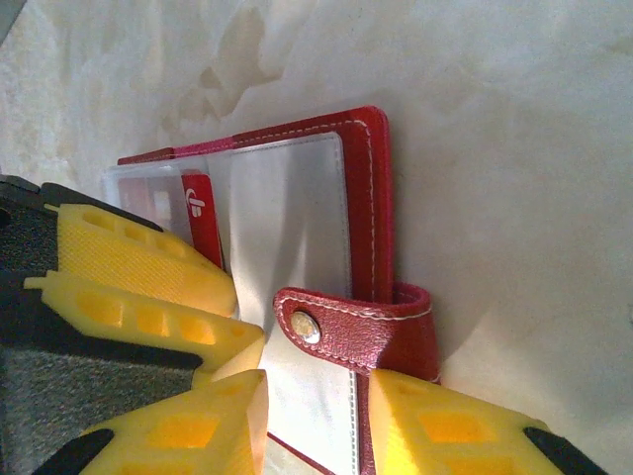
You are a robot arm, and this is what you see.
Determine whether the card holder @ x=370, y=322 is within 5 cm of the end-effector fingertips. True or false?
Answer: True
